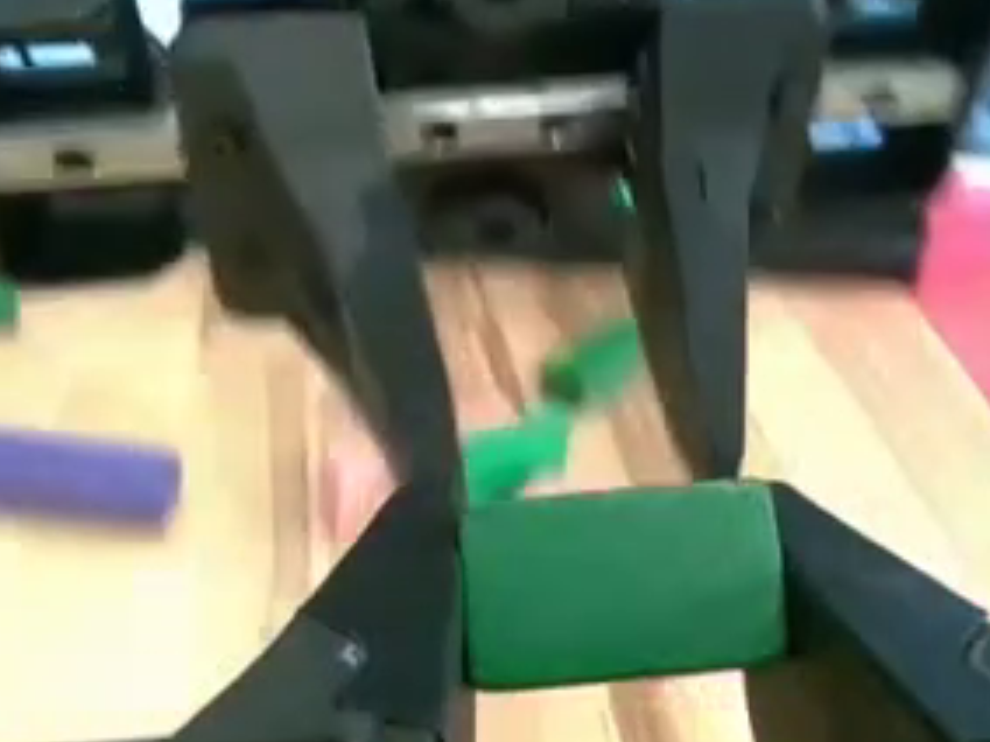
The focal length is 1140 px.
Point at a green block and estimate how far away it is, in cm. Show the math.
Location: (620, 582)
Opposite edges: (467, 600), (781, 570)
Apparent size = sqrt((781 - 467)**2 + (600 - 570)**2) = 315 px
True size ~ 2.4 cm
Depth = focal length * true size / apparent size = 1140 * 2.4 / 315 = 8.7 cm
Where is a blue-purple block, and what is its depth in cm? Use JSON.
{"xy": [1, 470], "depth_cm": 36.2}
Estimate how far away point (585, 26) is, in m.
0.192
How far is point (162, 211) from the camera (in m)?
0.210
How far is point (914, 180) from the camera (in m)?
0.230
